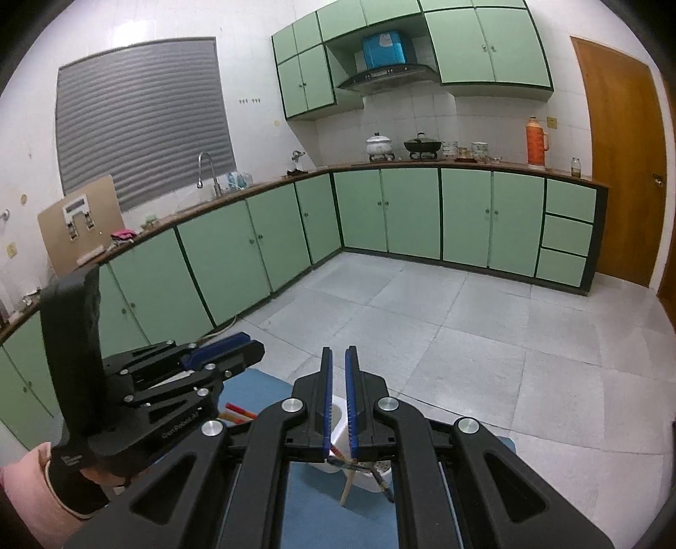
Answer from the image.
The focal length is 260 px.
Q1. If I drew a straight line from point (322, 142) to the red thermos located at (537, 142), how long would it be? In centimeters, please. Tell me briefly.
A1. The distance from point (322, 142) to the red thermos located at (537, 142) is 215.3 centimeters.

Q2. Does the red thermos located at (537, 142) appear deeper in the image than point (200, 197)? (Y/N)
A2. N.

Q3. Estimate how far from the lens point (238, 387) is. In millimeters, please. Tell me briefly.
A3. Point (238, 387) appears at a camera distance of 492 millimeters.

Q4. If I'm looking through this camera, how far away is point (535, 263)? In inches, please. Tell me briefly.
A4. Looking through the camera, point (535, 263) is about 54.0 inches away.

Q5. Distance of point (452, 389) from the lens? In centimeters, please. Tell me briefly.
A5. In this image, the depth of point (452, 389) is roughly 94.9 centimeters.

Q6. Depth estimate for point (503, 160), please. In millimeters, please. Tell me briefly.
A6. The distance from the camera to point (503, 160) is 1568 millimeters.

